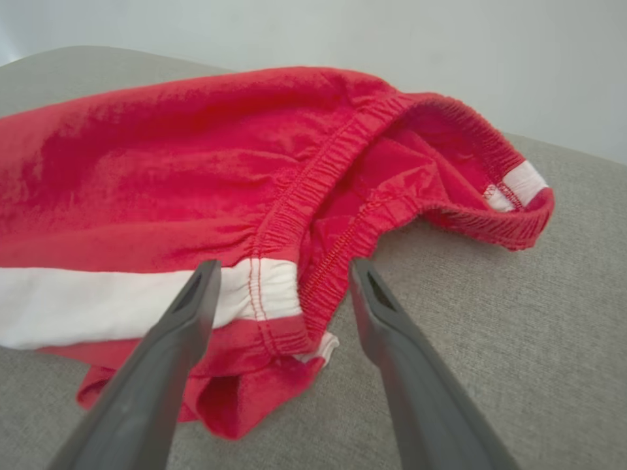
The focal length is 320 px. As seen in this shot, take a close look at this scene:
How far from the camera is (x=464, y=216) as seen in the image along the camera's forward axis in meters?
0.15

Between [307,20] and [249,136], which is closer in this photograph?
[249,136]

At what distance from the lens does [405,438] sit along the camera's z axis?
6.4cm

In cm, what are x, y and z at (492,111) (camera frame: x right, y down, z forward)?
(23.5, -16.2, 44.2)

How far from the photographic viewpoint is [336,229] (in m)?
0.16

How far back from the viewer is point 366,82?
171mm

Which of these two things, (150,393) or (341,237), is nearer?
(150,393)

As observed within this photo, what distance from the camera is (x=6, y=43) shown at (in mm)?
854

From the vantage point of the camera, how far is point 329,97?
0.566 feet

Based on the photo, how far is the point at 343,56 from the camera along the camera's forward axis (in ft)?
1.57

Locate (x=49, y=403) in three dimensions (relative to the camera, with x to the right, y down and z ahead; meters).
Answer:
(-0.115, 0.073, 0.124)

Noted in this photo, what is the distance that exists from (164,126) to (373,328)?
144 millimetres

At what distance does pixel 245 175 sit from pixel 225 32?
497 millimetres

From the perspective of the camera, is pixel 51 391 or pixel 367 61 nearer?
pixel 51 391

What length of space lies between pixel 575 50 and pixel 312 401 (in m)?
0.47

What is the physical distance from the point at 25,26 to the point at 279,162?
41.39 inches

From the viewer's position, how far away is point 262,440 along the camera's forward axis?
11.4 cm
